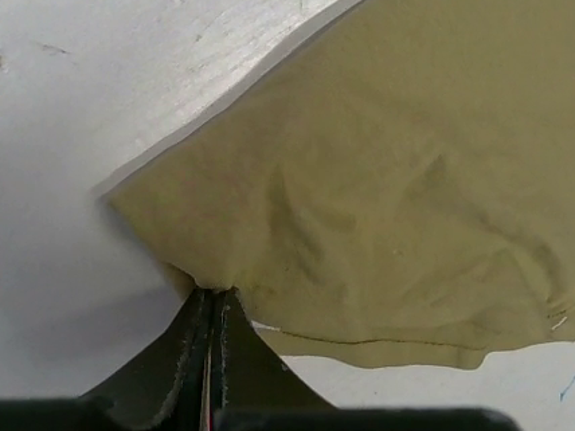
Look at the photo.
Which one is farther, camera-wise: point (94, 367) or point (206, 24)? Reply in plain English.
Point (94, 367) is deeper.

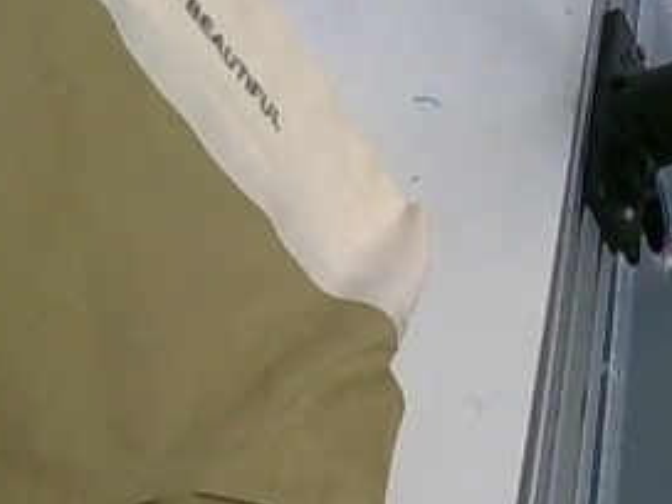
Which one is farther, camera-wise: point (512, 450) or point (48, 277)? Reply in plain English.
Point (512, 450) is deeper.

